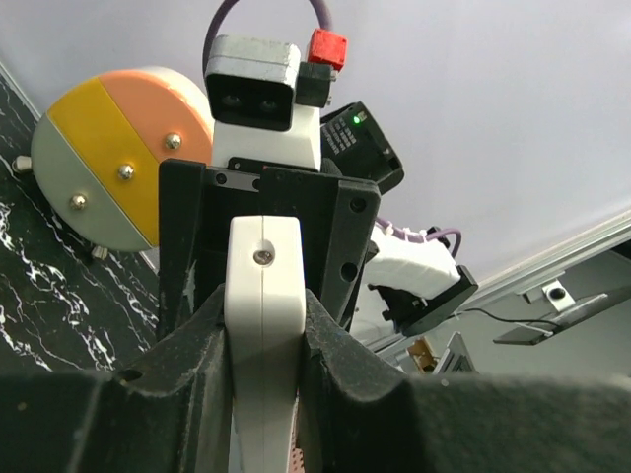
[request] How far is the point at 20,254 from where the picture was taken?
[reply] 466 mm
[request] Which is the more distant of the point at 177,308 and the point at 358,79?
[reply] The point at 358,79
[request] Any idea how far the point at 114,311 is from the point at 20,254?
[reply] 159 mm
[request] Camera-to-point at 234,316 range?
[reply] 110 mm
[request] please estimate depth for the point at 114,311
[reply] 586 mm
